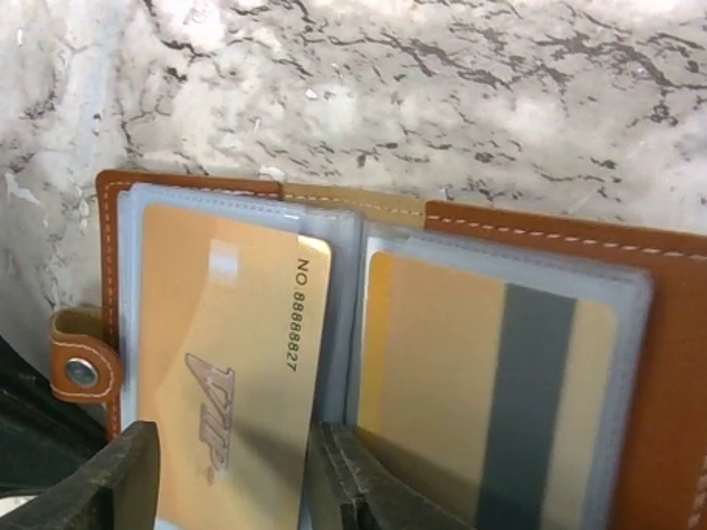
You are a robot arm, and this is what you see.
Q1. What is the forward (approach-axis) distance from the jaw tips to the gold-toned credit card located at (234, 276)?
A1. 3.0 centimetres

